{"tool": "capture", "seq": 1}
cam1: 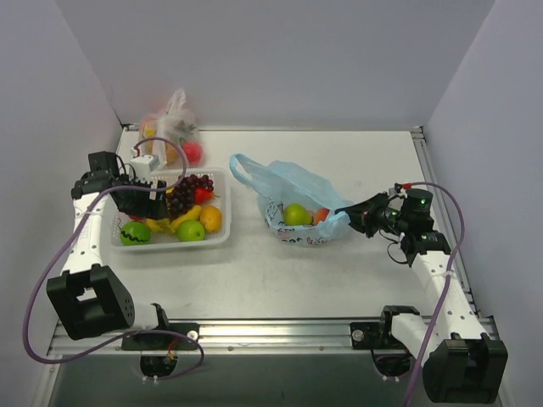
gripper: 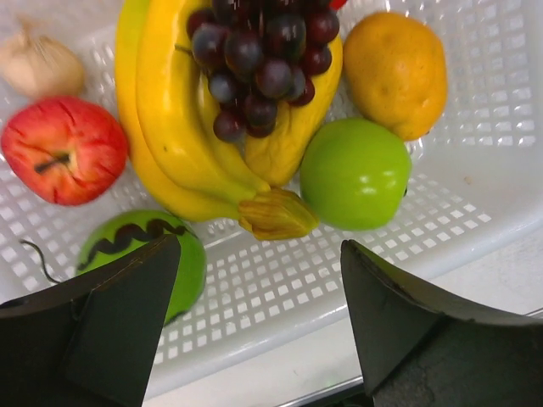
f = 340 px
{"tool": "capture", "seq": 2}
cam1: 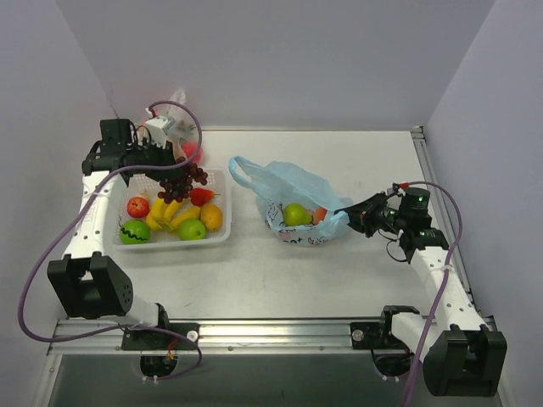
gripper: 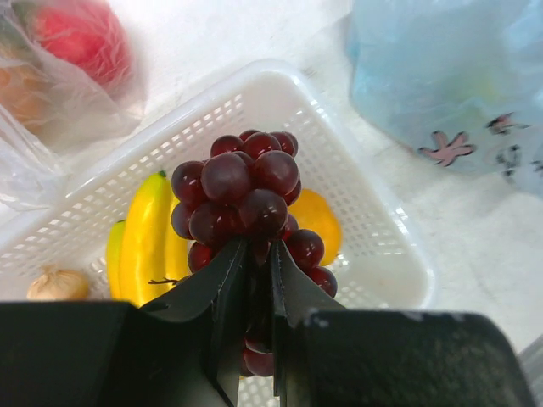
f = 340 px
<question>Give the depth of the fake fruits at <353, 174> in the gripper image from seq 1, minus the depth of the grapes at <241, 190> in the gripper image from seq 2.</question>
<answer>7.0 centimetres.</answer>
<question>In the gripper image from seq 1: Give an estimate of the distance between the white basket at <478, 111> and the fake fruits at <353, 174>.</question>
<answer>Around 10.5 centimetres.</answer>
